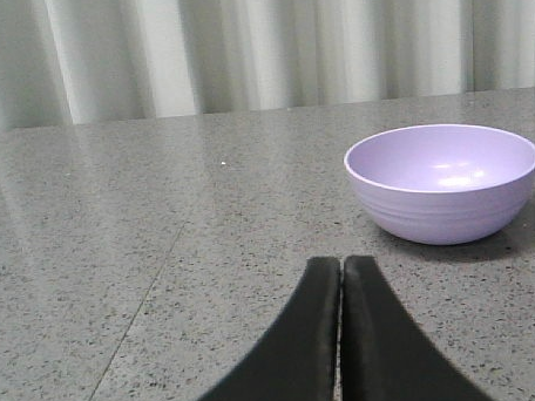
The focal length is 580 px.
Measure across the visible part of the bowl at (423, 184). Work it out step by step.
Physical span ≈ 11.6 cm
Endpoints: (352, 184), (532, 184)
Span in pixels = 532 - 352 = 180 px
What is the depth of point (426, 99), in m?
0.791
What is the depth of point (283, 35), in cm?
78.8
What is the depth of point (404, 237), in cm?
39.6
